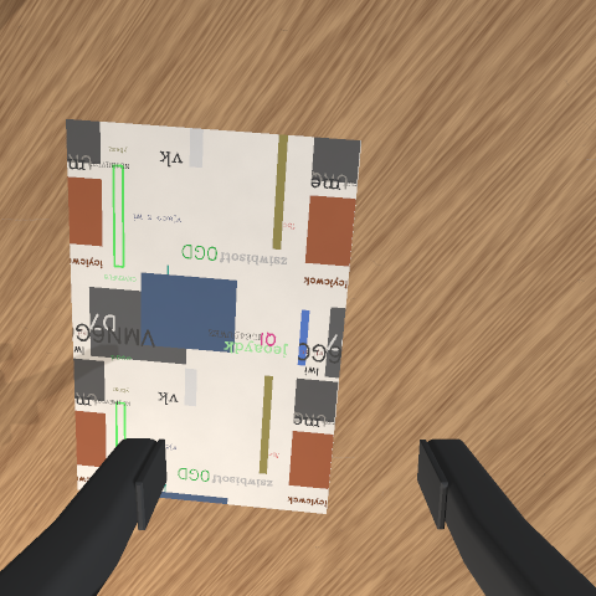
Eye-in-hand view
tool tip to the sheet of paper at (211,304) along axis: 28cm
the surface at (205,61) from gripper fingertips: 32cm
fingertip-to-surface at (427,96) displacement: Right by 9cm, then up by 12cm, then forward by 26cm
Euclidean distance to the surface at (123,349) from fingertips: 32cm
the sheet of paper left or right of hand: Left
